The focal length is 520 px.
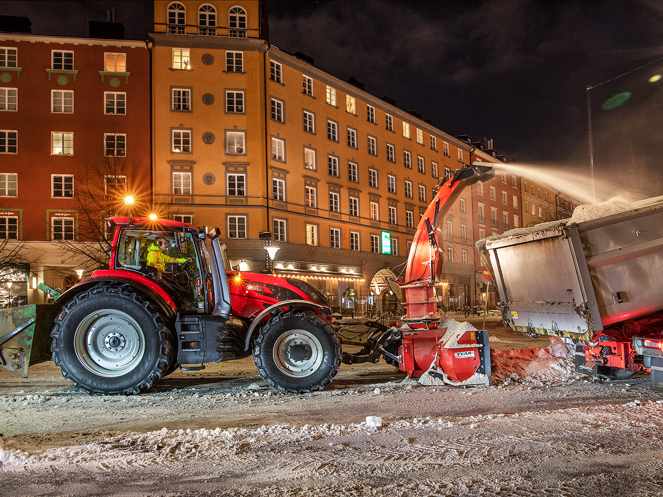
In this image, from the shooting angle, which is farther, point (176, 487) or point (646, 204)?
point (646, 204)

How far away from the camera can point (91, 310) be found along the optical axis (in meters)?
7.65

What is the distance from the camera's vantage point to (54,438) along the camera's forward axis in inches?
223

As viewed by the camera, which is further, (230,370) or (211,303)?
(230,370)

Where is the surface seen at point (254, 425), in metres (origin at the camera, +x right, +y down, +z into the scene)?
(-0.91, 2.09, 6.14)

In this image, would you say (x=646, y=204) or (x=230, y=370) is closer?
(x=646, y=204)

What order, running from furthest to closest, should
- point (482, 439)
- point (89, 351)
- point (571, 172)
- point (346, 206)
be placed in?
point (346, 206), point (571, 172), point (89, 351), point (482, 439)

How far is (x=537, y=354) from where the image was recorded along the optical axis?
10.0 m

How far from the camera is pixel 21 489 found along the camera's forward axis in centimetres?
415

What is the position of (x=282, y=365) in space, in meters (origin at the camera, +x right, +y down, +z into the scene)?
(-0.76, 1.80, 8.03)

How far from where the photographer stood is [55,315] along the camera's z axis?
26.9 feet

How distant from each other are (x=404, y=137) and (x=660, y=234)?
3835 cm

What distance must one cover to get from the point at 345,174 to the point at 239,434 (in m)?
33.2

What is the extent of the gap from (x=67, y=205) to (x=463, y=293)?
36014 millimetres

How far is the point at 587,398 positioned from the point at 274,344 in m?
4.69

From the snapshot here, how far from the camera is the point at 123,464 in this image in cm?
470

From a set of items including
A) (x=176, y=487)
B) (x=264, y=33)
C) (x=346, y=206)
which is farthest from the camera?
(x=346, y=206)

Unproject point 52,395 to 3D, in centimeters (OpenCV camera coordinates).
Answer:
(-436, 229, 816)

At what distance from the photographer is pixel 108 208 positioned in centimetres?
2490

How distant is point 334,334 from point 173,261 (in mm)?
2835

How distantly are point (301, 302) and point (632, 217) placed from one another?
5113mm

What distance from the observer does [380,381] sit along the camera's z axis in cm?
949

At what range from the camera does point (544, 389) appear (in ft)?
27.2
